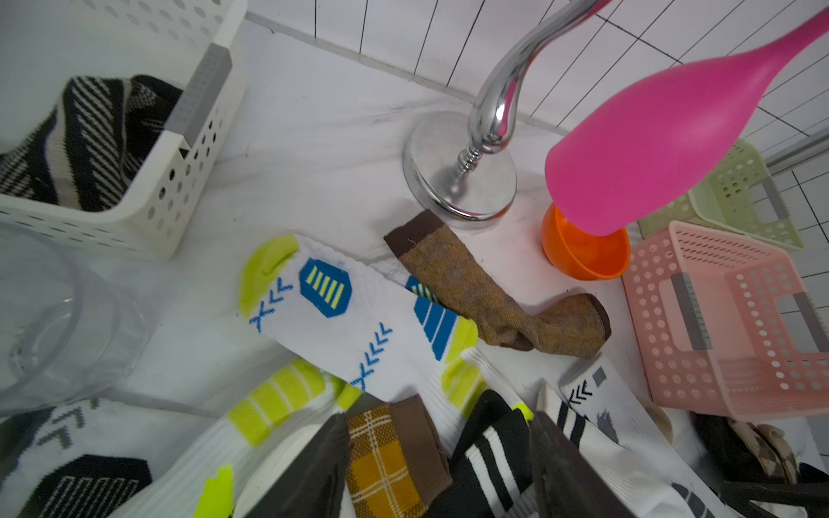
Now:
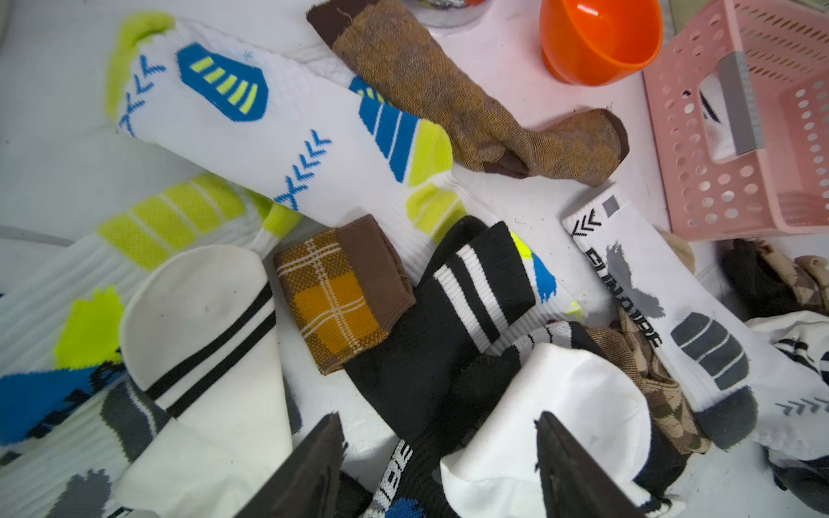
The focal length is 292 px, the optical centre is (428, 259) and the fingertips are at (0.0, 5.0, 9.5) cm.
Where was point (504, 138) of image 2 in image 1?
[517, 326]
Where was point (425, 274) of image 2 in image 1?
[457, 450]
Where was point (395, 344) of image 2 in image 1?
[431, 516]
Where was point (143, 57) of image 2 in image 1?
[279, 279]
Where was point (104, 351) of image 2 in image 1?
out of view
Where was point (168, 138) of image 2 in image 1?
[284, 336]
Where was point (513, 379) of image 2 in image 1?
out of view
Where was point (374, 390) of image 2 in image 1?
out of view
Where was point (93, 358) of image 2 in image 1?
out of view
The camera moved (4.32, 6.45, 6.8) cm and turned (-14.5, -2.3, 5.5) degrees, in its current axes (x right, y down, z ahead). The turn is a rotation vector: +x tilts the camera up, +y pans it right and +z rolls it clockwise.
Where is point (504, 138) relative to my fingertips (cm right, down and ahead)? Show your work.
Match in image 1: (517, 326)
Lens distortion: small, but non-square pixels can throw off triangulation
Depth ~ 21.7 cm
Right of the camera ~ 5.7 cm
Down from the camera ~ -8.5 cm
Offset = (right, down, depth) - fingertips = (5.7, -8.5, 21.7) - (0.0, 5.0, 9.5) = (5.7, -13.5, 12.2) cm
Would the fingertips close on that exact spot? no
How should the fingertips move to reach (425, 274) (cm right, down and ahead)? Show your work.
Match in image 1: (457, 450)
Lens distortion: small, but non-square pixels can throw off triangulation
Depth ~ 17.8 cm
Right of the camera = (x - centre x) * depth / focal length = (425 - 428) * 17.8 / 292 = -0.2 cm
Down from the camera = (y - centre y) * depth / focal length = (274 - 259) * 17.8 / 292 = 0.9 cm
Offset = (right, down, depth) - fingertips = (-0.2, 0.9, 17.8) - (0.0, 5.0, 9.5) = (-0.2, -4.1, 8.3) cm
Would the fingertips close on that exact spot? no
